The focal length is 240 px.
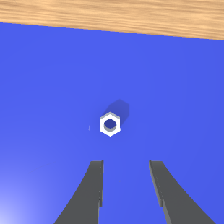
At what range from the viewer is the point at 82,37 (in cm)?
22.5

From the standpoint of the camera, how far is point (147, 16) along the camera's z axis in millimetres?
221

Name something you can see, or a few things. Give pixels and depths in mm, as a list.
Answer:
- nut (106, 129): 239 mm

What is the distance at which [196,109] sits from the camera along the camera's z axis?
241 millimetres

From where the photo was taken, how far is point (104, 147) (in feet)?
0.825

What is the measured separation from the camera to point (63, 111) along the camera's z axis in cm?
24.3

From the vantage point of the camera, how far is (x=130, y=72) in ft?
0.764

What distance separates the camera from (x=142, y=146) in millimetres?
251

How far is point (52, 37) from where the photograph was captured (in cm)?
22.5
